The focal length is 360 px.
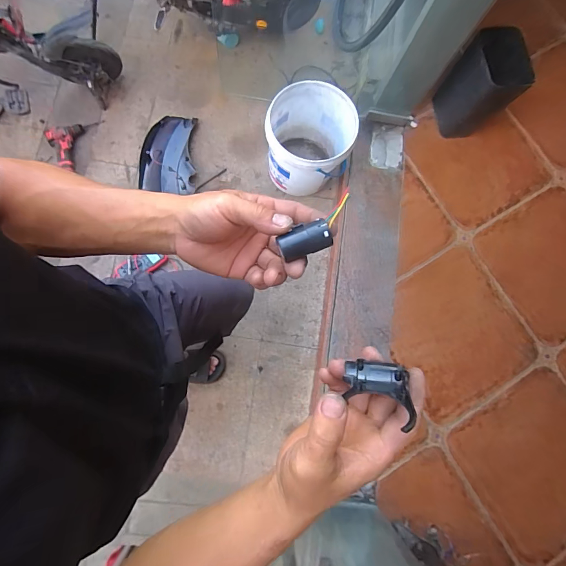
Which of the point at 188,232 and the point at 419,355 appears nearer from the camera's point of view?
the point at 188,232

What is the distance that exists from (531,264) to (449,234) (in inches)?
12.32

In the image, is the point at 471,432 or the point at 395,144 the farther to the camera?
the point at 395,144

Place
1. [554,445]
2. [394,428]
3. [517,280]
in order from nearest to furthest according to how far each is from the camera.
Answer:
[394,428] → [554,445] → [517,280]

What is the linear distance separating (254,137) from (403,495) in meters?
1.347

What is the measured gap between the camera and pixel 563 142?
144.4 cm

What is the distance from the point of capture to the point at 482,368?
1.261 m

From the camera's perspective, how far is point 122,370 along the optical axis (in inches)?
14.10

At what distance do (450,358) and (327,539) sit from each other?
65.7 centimetres

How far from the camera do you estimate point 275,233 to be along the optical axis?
0.298 meters

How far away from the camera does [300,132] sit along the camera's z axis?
1397 mm

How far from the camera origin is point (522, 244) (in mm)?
1367

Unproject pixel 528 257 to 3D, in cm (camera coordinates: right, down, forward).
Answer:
(89.4, -9.7, 136.5)

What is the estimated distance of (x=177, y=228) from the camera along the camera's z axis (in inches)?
12.59

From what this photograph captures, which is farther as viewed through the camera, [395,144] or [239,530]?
[395,144]

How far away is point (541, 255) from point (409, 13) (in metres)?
0.970

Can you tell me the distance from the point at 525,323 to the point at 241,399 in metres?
1.022

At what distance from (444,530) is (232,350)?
32.52 inches

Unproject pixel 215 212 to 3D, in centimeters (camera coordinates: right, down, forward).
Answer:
(-5.7, -5.9, 29.4)

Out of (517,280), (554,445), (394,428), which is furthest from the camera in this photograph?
(517,280)

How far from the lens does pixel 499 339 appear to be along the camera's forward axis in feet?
4.222

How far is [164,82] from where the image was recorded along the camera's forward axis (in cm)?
141.3

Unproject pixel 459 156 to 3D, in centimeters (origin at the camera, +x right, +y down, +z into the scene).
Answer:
(67.2, -48.7, 138.8)
